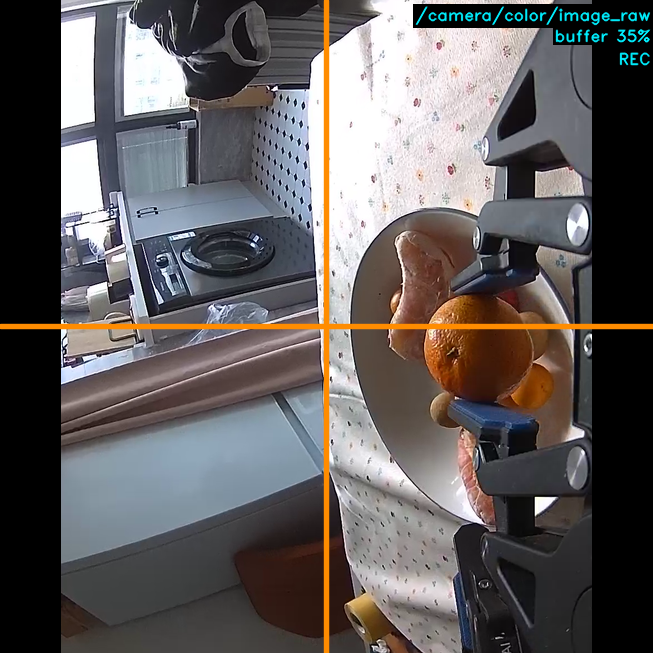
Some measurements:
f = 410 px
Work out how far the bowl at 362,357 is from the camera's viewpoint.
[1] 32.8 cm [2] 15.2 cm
[1] 32.8 cm
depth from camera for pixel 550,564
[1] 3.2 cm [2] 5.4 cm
[2] 5.4 cm
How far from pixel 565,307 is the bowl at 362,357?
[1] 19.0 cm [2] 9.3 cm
[1] 19.0 cm
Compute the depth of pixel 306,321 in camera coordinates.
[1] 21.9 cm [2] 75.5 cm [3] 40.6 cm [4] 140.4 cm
[4] 140.4 cm
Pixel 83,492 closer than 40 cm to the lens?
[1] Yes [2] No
[2] No
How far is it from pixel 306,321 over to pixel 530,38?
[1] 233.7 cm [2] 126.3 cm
[2] 126.3 cm
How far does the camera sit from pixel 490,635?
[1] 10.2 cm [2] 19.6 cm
[1] 10.2 cm
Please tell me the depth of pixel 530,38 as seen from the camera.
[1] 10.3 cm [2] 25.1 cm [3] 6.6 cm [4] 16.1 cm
[4] 16.1 cm
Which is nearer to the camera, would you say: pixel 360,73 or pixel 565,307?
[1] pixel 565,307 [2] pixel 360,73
[1] pixel 565,307
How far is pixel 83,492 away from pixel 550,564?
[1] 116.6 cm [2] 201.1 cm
[1] 116.6 cm
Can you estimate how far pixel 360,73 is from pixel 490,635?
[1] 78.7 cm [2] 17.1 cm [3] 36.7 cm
[3] 36.7 cm
